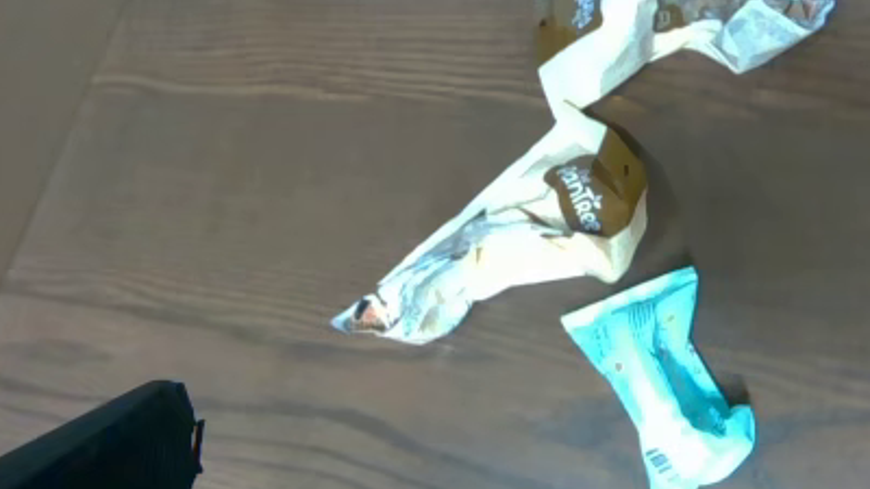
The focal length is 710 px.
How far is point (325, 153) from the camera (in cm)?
55.2
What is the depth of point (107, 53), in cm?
65.6
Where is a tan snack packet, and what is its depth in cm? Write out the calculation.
Pixel: (551, 227)
Edge pixels: (431, 340), (632, 154)
Apparent size = sqrt((632 - 431)**2 + (340 - 154)**2) = 274 px
Real size ~ 17.4 cm
Depth = focal length * real size / apparent size = 710 * 17.4 / 274 = 45.1 cm
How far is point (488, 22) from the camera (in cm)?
56.1
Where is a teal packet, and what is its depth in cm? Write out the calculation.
Pixel: (634, 327)
Edge pixels: (626, 291), (716, 481)
Apparent size = sqrt((716 - 626)**2 + (481 - 291)**2) = 210 px
Real size ~ 11.4 cm
Depth = focal length * real size / apparent size = 710 * 11.4 / 210 = 38.5 cm
